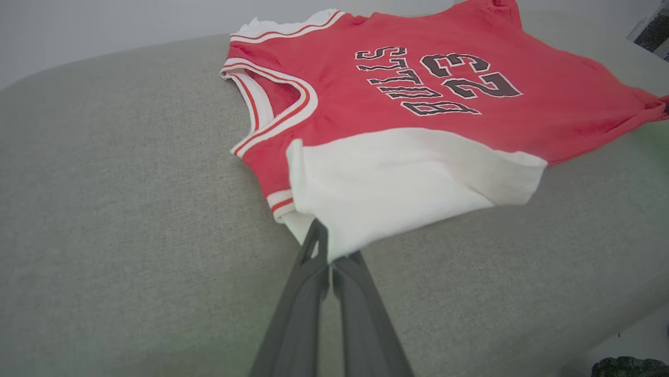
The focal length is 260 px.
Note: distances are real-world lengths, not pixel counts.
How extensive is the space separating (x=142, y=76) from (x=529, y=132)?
0.413 metres

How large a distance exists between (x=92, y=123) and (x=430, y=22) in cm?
42.9

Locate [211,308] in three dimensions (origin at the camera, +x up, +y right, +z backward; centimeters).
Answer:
(-7.9, -7.6, -15.9)

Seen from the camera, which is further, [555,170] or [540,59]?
[540,59]

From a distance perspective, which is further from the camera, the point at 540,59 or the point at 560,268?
the point at 540,59

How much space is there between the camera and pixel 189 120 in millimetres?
241

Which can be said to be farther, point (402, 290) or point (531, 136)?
point (531, 136)

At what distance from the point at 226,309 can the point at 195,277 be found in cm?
3.1

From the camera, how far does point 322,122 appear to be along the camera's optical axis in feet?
0.725

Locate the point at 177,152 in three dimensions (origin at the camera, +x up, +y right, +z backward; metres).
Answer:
(0.026, -0.134, -0.219)

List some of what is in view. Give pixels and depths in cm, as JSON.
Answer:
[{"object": "garment", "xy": [397, 99], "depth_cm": 24.5}]

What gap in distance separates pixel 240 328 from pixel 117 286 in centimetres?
8.9

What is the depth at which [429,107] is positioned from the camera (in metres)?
0.240

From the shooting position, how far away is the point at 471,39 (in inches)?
12.53

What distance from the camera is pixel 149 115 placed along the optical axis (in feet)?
0.807

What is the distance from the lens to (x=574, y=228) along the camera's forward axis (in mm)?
193

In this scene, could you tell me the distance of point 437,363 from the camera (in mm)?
150

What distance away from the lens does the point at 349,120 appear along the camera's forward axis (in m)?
0.221
